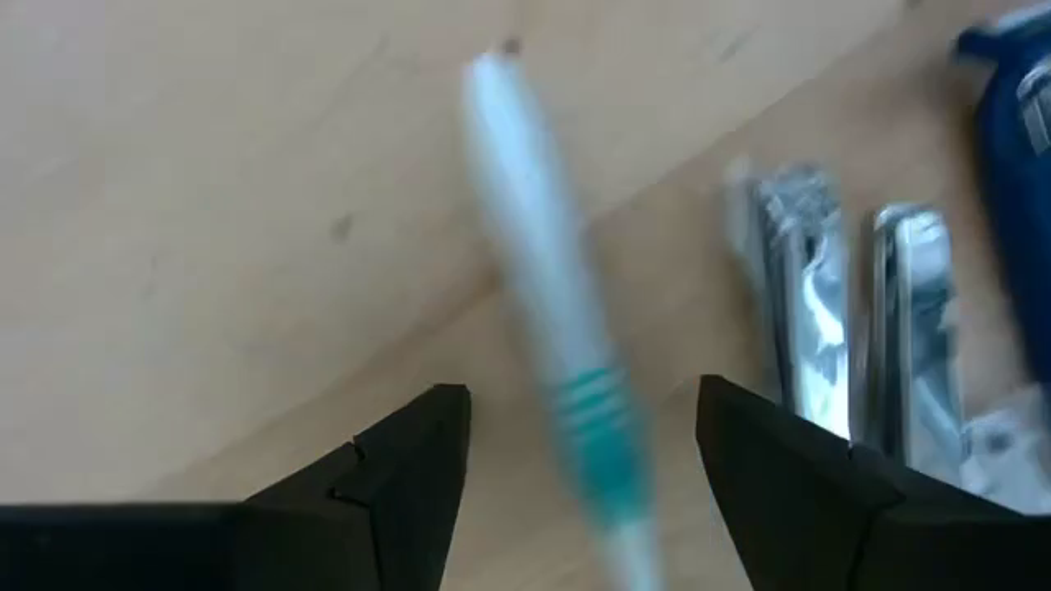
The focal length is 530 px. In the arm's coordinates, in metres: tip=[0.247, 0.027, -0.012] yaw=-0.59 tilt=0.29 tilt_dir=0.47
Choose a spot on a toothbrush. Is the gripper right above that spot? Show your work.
Toothbrush: pixel (583, 403)
Where the gripper would land: (579, 393)
Error right in the picture: about -0.001 m
Error up in the picture: about 0.001 m
Picture right, in the arm's axes = (cos(yaw), sin(yaw)) = (cos(-0.59), sin(-0.59)) = (0.831, -0.556)
Picture up, in the arm's axes = (-sin(yaw), cos(yaw)) = (0.556, 0.831)
Move = error right * picture right + error up * picture up = -0.001 * (0.831, -0.556) + 0.001 * (0.556, 0.831) = (0.000, 0.001) m
Goal = tip + move = (0.247, 0.027) + (0.000, 0.001) = (0.247, 0.028) m
Length of the move = sqrt(0.000^2 + 0.001^2) = 0.001 m
Lined up (within 0.02 m)? 0.001 < 0.02, so yes
